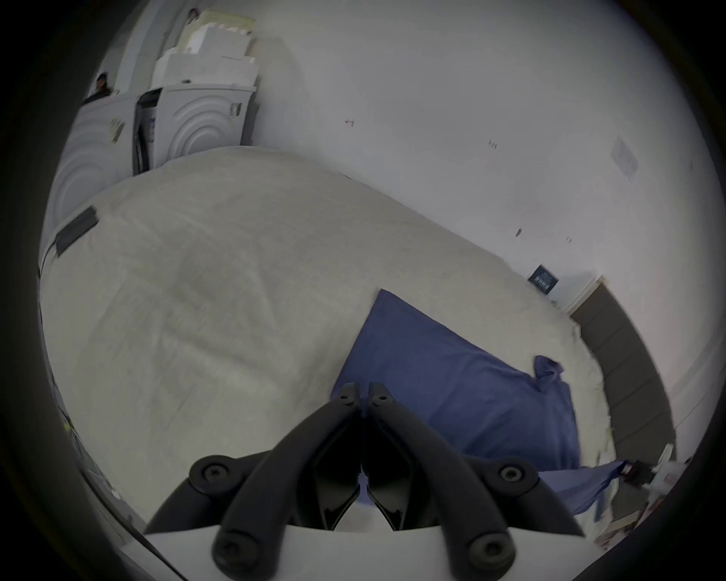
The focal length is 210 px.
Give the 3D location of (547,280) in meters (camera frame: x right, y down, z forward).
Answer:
(1.000, -0.058, 0.888)

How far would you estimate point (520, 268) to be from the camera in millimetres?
925

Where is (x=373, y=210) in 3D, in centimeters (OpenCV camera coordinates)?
(3.1, -27.0, 68.3)

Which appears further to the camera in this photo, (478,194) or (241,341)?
(478,194)

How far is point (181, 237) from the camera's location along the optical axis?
308 millimetres

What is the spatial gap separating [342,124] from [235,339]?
1056 mm

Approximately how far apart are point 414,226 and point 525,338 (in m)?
0.515

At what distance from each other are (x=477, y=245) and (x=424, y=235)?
0.434 meters

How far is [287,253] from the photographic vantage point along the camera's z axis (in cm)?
38.2

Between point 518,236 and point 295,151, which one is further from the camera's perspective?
point 295,151

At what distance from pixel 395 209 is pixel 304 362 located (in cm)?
70.1

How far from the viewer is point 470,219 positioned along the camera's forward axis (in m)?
0.902

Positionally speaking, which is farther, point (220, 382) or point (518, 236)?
point (518, 236)

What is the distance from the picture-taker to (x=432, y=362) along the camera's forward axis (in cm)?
32.4

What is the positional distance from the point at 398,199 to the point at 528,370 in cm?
88.6

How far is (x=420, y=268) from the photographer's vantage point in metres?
0.517

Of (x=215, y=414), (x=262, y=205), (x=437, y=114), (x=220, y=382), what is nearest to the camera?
(x=215, y=414)

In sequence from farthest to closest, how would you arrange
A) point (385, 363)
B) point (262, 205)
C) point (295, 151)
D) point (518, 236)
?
1. point (295, 151)
2. point (518, 236)
3. point (262, 205)
4. point (385, 363)

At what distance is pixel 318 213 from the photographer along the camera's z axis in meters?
0.528

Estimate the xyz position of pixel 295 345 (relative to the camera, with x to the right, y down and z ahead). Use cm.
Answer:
(-9.0, 7.1, 26.8)

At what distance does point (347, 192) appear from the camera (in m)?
0.734

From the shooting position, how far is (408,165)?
0.863 metres

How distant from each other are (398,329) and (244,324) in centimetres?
23.6
